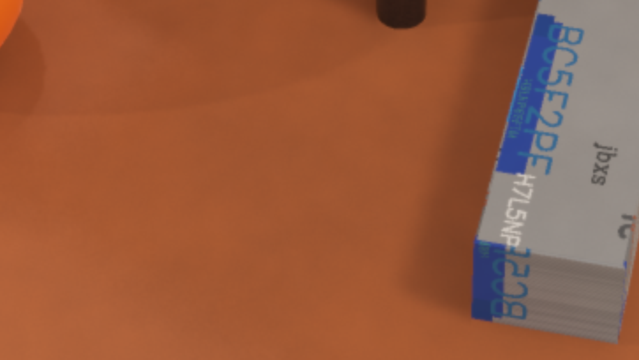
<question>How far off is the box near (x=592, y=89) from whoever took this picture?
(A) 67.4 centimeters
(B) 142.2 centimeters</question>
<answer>A</answer>
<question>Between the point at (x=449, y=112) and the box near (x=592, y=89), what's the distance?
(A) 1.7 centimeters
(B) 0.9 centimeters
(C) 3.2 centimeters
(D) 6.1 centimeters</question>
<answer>D</answer>
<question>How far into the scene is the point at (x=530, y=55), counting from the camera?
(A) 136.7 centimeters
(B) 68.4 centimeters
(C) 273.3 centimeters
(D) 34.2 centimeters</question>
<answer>B</answer>
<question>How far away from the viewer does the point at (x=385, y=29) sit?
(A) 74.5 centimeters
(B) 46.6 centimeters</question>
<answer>A</answer>
